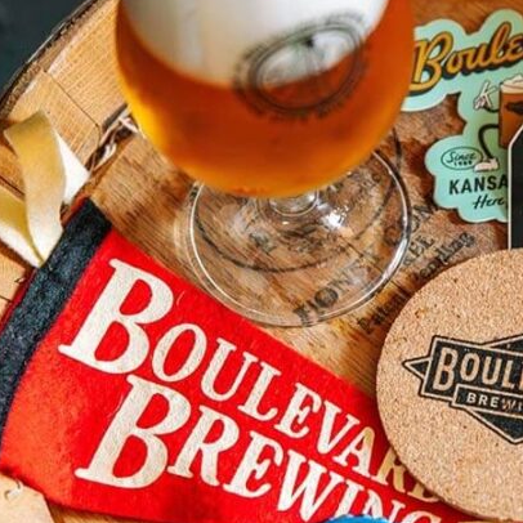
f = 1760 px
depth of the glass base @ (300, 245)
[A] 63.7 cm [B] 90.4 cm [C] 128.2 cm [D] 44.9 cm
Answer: A
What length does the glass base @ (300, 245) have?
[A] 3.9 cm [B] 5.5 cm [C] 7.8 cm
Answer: C
